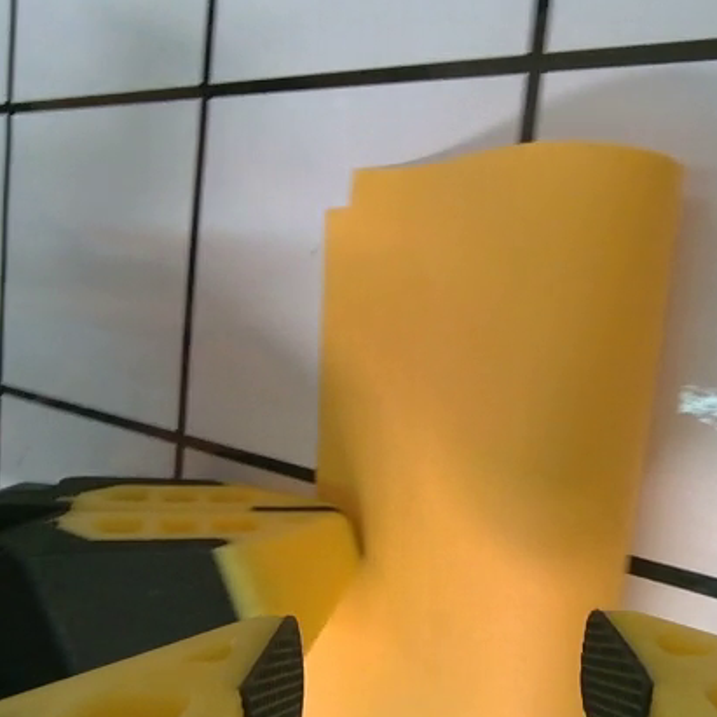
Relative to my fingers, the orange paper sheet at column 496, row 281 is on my right.
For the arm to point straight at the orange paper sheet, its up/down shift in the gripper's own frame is 2.9 cm up.
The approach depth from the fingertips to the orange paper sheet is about 7.2 cm.
